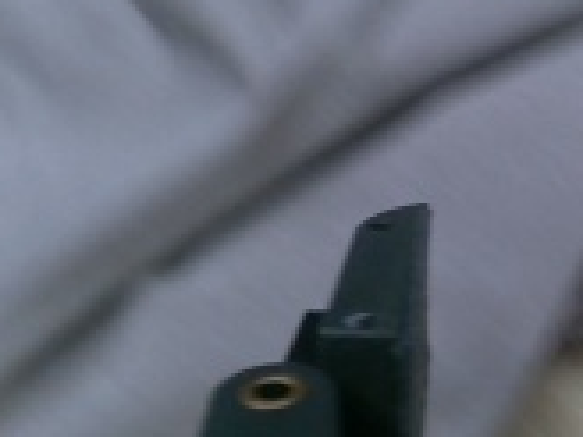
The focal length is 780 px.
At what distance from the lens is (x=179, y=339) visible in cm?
18.5

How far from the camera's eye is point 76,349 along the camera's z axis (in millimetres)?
194

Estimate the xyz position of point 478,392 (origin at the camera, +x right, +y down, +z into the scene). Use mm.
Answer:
(42, 39, 170)

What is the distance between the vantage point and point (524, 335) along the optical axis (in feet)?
0.55

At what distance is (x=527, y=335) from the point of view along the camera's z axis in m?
0.17

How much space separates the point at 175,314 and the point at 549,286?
8.6cm

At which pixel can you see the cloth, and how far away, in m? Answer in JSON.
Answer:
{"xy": [321, 122], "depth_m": 0.194}

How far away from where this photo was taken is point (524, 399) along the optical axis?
0.18 meters

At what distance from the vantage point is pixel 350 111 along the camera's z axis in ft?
0.63

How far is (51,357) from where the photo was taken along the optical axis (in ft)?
0.64

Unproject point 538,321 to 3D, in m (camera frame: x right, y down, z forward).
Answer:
(0.056, 0.023, 0.168)

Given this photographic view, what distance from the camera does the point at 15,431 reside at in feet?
0.63
